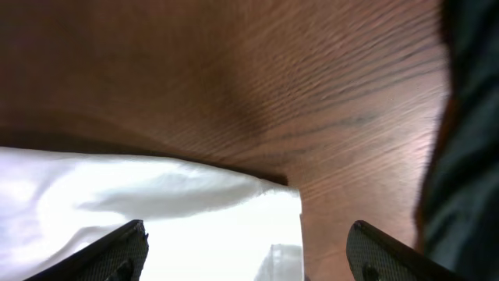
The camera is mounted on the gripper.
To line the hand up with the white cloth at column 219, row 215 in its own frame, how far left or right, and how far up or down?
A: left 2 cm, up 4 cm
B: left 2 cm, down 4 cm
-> B: left 2 cm, down 4 cm
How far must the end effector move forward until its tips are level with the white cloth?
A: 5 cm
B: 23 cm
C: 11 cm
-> A: 5 cm
